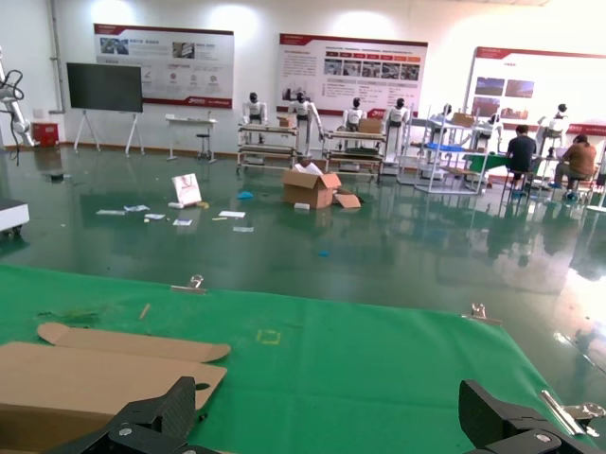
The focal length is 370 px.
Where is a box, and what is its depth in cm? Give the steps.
Pixel: (304, 188)
Edge pixels: (283, 187), (332, 191)
Size in the image = √((332 - 283)² + (191 - 187)²) = 49 px
True size ≈ 59.3 cm
Distance = focal length × true size / size in the image = 370 × 59.3 / 49 = 447.8 cm
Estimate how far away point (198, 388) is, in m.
0.465
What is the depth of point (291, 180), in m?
4.406
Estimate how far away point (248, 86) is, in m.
7.186
